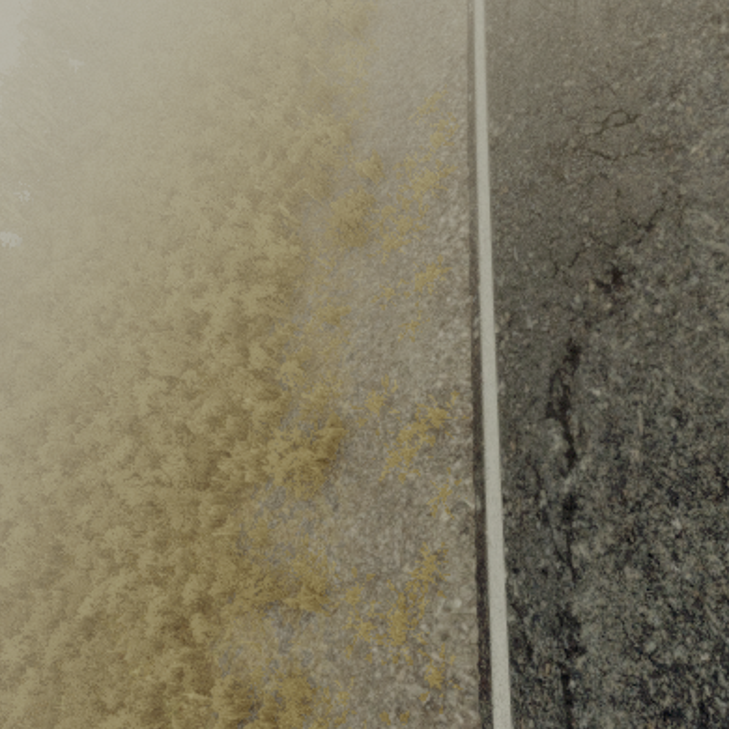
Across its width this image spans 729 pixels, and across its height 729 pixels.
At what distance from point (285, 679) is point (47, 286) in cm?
1079

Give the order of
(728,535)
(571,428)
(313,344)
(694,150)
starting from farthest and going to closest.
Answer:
(313,344) → (694,150) → (571,428) → (728,535)

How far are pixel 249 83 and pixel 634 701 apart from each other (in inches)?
502

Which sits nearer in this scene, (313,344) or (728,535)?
(728,535)

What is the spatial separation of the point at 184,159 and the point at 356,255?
6292mm

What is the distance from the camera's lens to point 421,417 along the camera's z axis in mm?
6896

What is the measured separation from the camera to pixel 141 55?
657 inches

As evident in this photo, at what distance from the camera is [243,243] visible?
34.8 ft

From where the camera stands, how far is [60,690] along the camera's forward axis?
26.0 ft

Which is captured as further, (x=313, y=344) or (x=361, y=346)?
(x=313, y=344)

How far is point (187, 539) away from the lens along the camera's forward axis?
854 cm

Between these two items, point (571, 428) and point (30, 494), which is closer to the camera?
point (571, 428)

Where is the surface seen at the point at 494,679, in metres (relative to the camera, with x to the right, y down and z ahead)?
(1.14, 2.73, 5.14)

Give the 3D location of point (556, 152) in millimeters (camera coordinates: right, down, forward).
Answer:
(2311, -2543, 7105)

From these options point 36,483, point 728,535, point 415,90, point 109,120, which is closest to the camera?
point 728,535

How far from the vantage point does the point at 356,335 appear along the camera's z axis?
8049 mm

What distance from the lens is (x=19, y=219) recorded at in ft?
52.0

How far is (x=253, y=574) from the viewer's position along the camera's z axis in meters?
7.23

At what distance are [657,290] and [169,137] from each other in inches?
476

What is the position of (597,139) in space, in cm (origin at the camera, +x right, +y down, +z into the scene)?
(269, -259, 681)

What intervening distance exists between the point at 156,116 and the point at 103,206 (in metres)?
2.61

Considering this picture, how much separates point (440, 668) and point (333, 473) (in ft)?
8.38

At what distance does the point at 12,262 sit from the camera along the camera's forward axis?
50.6 ft
